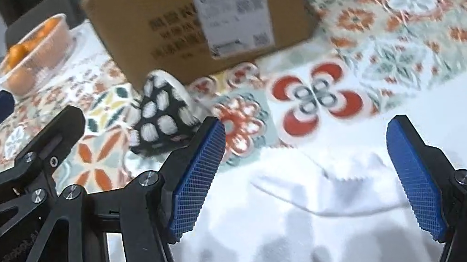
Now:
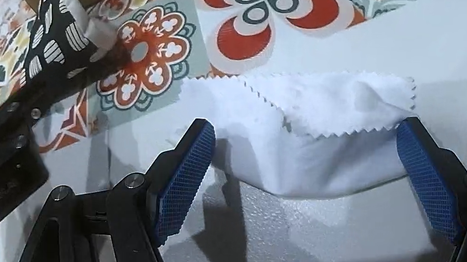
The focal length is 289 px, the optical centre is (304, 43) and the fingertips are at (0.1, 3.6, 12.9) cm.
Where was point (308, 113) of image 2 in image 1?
[338, 168]
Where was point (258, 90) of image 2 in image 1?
[309, 155]
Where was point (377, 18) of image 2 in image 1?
[387, 111]
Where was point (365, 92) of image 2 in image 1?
[375, 158]
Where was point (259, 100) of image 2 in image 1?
[310, 161]
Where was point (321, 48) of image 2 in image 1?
[349, 131]
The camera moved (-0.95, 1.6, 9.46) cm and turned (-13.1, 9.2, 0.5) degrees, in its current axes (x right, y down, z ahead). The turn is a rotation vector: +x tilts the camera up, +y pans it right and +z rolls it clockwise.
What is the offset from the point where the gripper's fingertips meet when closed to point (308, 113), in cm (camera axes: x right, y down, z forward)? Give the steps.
Same point in image 1: (338, 168)
Lens distortion: too large to triangulate
Depth ~ 11.8 cm
Right of the camera = (x - centre x) * depth / focal length = (308 - 304) * 11.8 / 289 = 0.2 cm
Down from the camera = (y - centre y) * depth / focal length = (113 - 43) * 11.8 / 289 = 2.9 cm
Offset = (right, down, depth) - fingertips = (0.2, 2.9, 11.8) - (0.1, 3.6, 12.9) = (0.1, -0.7, -1.1) cm
Between the fingers? yes
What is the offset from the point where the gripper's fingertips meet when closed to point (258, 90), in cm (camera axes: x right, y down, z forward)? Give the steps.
Same point in image 1: (309, 155)
Lens distortion: small
With the camera's turn undone = (309, 155) rotated by (13.1, -9.2, -0.5) degrees = (264, 85)
Disparity in x = 264 - 258 = 6 px, too small to triangulate
Depth ~ 13.4 cm
Right of the camera = (x - centre x) * depth / focal length = (258 - 304) * 13.4 / 289 = -2.1 cm
Down from the camera = (y - centre y) * depth / focal length = (90 - 43) * 13.4 / 289 = 2.2 cm
Offset = (right, down, depth) - fingertips = (-2.1, 2.2, 13.4) - (0.1, 3.6, 12.9) = (-2.2, -1.4, 0.5) cm
Between the fingers? maybe
